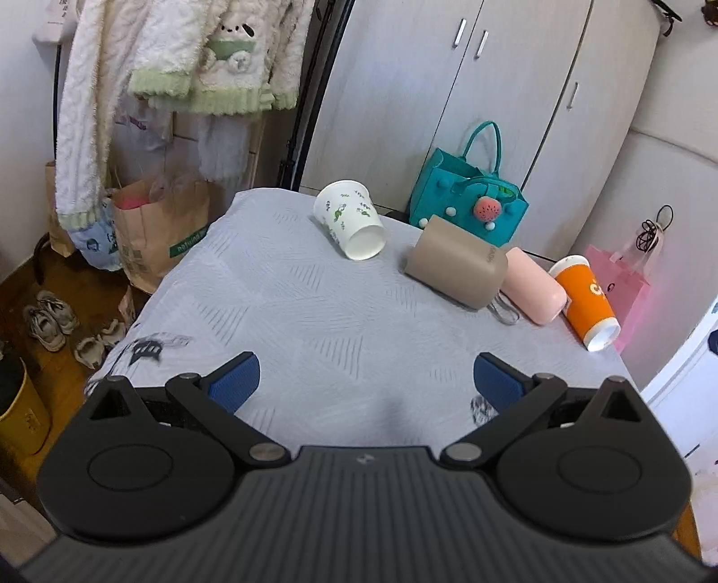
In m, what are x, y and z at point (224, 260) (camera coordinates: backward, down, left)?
(-0.304, -0.017, 0.133)

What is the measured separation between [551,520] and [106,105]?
3.004 feet

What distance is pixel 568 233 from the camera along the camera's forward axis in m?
1.114

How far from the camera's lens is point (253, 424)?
0.607 ft

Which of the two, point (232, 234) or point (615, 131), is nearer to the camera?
point (232, 234)

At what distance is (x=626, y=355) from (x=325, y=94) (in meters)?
1.165

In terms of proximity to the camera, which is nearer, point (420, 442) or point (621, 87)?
point (420, 442)

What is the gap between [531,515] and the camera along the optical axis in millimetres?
39

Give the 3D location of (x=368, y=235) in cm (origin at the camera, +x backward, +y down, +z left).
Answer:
(-36.7, -4.7, -0.6)

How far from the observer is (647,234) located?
740 millimetres

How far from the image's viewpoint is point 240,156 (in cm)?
93.5

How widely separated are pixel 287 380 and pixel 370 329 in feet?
0.324

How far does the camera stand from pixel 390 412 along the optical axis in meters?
0.227

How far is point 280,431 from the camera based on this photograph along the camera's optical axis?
0.187 meters

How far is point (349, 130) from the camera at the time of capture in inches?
35.40

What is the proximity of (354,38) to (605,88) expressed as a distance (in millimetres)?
855

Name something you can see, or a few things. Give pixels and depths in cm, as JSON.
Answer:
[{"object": "teal tote bag", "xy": [471, 202], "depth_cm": 81.9}, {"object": "wardrobe", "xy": [494, 90], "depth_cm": 82.8}, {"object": "pink cup", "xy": [532, 292], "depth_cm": 38.8}, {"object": "pink bag", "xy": [624, 287], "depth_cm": 77.5}, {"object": "tan cup", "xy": [456, 268], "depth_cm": 34.8}, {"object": "grey patterned tabletop", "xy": [341, 323], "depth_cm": 29.0}]

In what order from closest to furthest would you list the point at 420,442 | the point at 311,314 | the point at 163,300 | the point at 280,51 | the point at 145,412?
1. the point at 145,412
2. the point at 420,442
3. the point at 163,300
4. the point at 311,314
5. the point at 280,51
